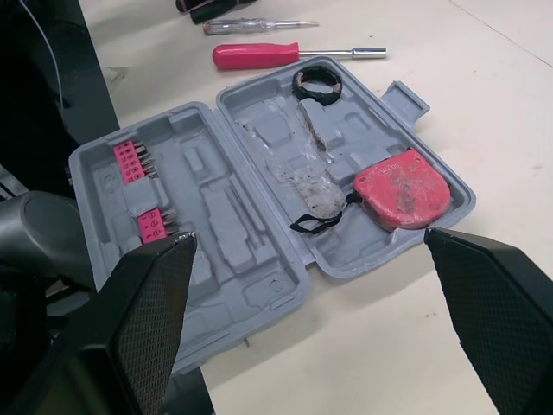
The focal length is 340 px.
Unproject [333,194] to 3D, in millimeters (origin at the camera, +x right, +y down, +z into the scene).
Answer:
(40, -10, 254)

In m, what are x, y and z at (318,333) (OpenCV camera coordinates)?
(0.024, 0.076, 0.206)

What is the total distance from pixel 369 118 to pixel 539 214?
0.147m

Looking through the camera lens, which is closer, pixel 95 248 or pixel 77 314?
pixel 77 314

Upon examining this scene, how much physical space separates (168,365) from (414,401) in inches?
6.46

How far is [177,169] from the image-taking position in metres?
0.274

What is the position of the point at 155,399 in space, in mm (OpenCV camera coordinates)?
(-25, 39, 69)

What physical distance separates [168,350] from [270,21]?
1.326 ft

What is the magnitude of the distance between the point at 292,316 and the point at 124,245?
0.408 ft

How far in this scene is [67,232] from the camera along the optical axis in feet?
1.129

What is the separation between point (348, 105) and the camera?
30.2 cm

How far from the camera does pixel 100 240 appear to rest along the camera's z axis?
23.1cm

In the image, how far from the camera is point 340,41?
1.237ft

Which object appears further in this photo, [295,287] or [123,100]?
[123,100]

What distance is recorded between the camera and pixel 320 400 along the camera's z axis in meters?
0.186

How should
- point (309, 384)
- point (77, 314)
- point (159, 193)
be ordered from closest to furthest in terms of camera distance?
point (77, 314)
point (309, 384)
point (159, 193)

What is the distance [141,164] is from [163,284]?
0.713ft

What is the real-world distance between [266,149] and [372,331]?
161mm

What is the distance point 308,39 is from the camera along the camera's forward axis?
1.252 feet

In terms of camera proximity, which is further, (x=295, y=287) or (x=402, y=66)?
(x=402, y=66)

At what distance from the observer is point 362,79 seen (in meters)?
0.339

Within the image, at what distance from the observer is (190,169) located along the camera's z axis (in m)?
0.272

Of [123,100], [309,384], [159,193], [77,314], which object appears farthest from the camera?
[123,100]
